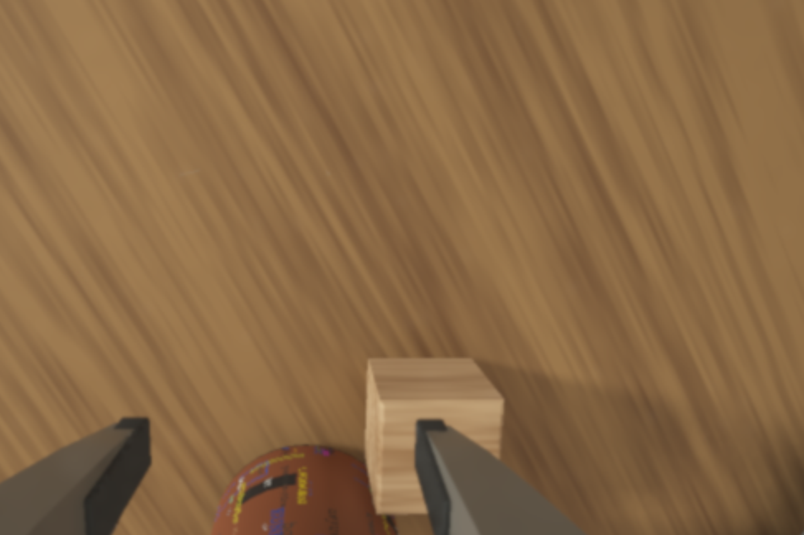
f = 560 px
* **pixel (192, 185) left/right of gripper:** left
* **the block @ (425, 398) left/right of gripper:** right
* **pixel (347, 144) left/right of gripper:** right
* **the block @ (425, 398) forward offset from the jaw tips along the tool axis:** 2.1 in
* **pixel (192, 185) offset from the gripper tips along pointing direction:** 3.6 in
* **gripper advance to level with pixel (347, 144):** 3.7 in
